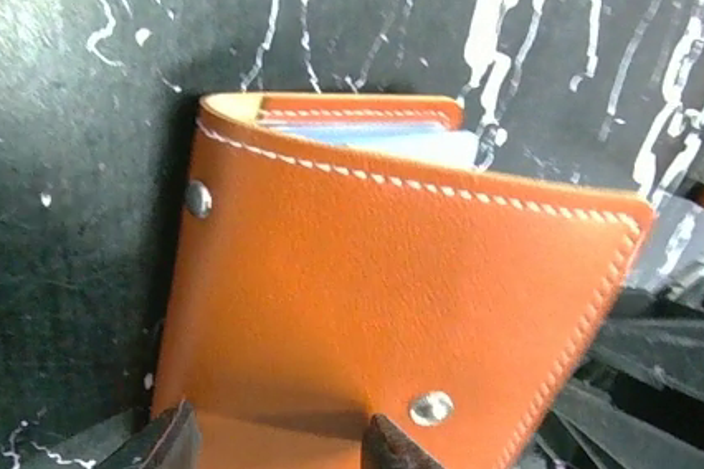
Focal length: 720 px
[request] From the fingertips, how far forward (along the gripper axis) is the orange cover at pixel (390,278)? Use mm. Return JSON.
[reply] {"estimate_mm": 9}
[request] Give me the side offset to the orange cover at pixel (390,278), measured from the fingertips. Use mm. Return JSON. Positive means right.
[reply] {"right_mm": 22}
